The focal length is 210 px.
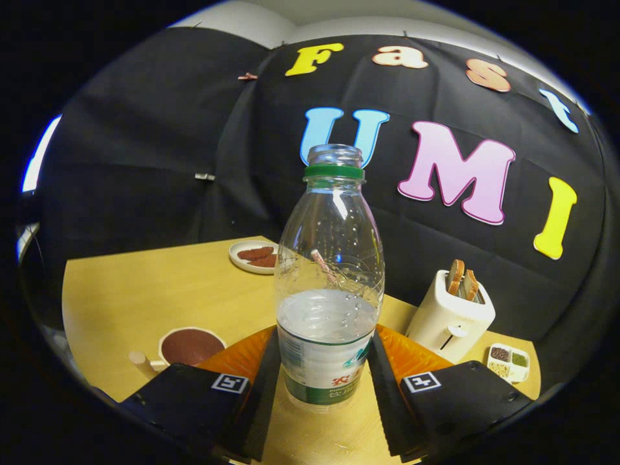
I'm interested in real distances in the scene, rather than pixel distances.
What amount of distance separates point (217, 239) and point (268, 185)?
426mm

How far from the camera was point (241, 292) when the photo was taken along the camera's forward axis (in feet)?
1.407

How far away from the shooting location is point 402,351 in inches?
3.59

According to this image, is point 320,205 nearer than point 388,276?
Yes

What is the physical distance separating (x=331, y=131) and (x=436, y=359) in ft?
2.575

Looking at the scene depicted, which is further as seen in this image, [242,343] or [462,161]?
[462,161]

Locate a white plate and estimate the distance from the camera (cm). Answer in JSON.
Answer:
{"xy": [255, 270], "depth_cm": 53.0}

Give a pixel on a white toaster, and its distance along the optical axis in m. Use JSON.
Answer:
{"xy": [451, 316], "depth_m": 0.218}

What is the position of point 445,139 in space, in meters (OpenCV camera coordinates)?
(0.397, -0.331, 0.482)

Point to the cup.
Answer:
(190, 347)

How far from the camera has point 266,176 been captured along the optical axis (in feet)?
2.827

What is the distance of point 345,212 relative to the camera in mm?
96

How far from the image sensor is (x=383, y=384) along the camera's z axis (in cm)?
6.6

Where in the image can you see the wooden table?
(128, 290)

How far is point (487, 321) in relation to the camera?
0.628 feet

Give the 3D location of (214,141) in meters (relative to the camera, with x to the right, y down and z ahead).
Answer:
(-0.496, -0.535, 0.908)

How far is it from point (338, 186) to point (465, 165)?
23.50 inches

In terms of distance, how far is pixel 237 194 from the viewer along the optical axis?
0.945m

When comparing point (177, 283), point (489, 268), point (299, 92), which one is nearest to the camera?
point (177, 283)

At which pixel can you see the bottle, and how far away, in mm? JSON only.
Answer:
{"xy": [328, 285], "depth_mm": 92}

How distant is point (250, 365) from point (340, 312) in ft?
0.187

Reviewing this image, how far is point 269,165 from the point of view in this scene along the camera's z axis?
0.847 m
